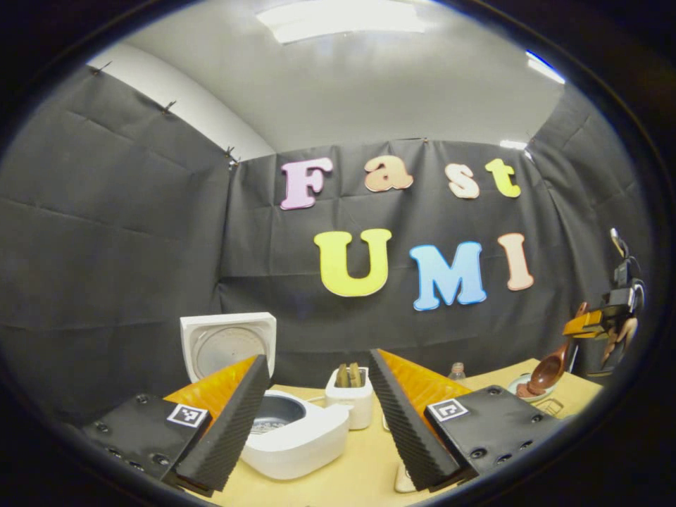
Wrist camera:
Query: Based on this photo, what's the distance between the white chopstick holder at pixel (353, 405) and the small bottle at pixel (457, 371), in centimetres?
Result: 28.4
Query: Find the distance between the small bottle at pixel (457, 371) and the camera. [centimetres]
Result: 43.9
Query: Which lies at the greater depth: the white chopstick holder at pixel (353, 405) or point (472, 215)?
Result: point (472, 215)
